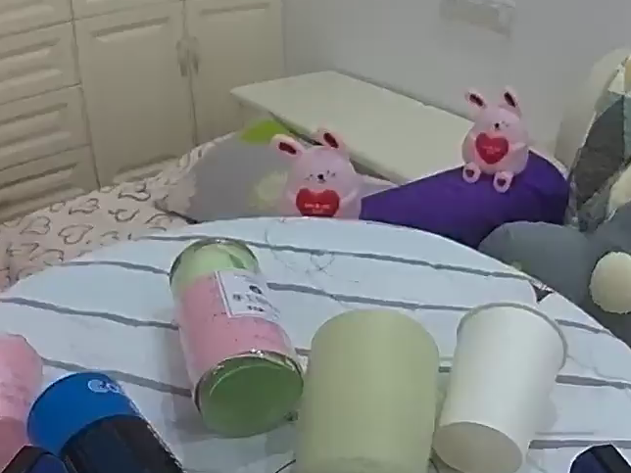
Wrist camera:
Suppose the picture is mirrored top-to-bottom. Is the pale green cup near column 367, row 403 then to the left or right of the white paper cup near column 509, row 355?
Answer: left
Suppose the robot spins its wrist half a turn around the camera's viewing axis. Would the white paper cup near column 509, row 355 then appear left or right of the pale green cup near column 367, row 403?
Answer: left
